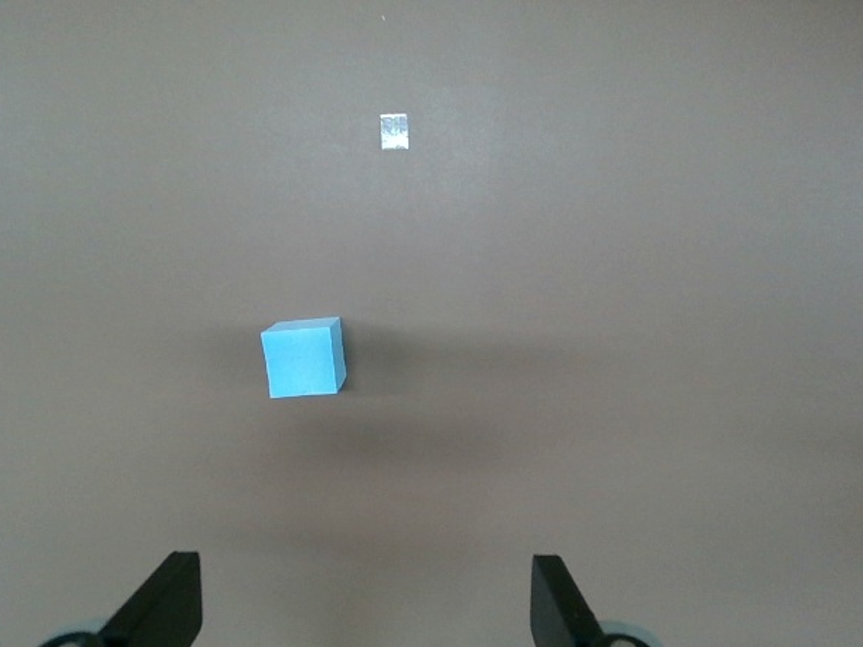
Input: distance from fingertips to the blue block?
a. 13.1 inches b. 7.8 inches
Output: a.
